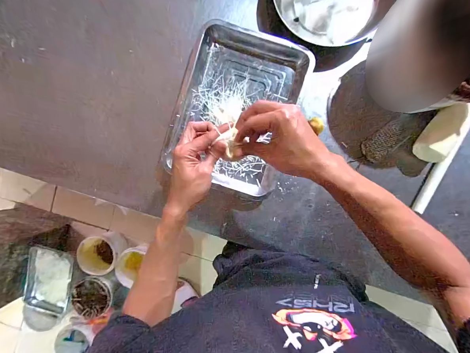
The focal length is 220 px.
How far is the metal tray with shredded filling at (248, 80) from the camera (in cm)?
49.7
